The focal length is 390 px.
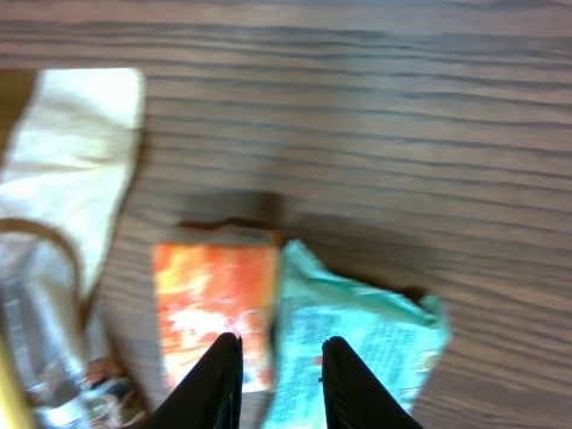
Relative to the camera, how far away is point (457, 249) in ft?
0.588

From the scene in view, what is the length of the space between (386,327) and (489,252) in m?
0.063

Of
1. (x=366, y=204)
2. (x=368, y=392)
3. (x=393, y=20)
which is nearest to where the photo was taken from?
(x=368, y=392)

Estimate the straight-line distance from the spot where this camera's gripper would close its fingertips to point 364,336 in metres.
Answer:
0.078

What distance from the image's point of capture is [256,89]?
0.166 meters

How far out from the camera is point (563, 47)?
15.3cm

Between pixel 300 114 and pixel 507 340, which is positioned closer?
pixel 300 114

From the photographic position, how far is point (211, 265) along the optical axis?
0.519 ft

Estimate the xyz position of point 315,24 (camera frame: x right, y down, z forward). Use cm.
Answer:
(1.2, -7.8, 15.8)

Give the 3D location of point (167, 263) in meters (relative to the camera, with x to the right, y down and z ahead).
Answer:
(-0.049, 0.021, 0.160)

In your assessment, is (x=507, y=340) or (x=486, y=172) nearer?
(x=486, y=172)

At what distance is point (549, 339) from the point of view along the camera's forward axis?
0.188 metres

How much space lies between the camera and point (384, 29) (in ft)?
0.513

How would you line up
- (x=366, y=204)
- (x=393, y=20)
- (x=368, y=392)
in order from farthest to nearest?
(x=366, y=204), (x=393, y=20), (x=368, y=392)

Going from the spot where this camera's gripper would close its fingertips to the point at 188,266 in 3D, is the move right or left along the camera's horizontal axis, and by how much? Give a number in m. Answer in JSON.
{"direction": "left", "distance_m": 0.040}

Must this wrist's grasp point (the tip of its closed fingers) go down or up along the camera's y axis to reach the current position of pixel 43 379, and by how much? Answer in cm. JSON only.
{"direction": "down", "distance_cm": 4.0}

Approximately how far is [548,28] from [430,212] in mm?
86

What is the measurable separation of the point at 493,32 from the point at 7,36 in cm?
20.6

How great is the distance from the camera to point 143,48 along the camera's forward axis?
165 mm

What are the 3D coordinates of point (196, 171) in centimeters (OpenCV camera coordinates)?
(-4.1, -2.0, 17.8)

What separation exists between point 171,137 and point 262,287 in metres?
0.079

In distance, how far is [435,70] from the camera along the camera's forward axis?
15.9 cm

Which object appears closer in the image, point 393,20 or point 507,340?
point 393,20

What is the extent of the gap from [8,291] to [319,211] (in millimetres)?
136

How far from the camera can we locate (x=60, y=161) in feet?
0.495

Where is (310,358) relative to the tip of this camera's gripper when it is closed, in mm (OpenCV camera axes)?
(11, 30, 78)

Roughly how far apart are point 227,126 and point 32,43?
0.304ft
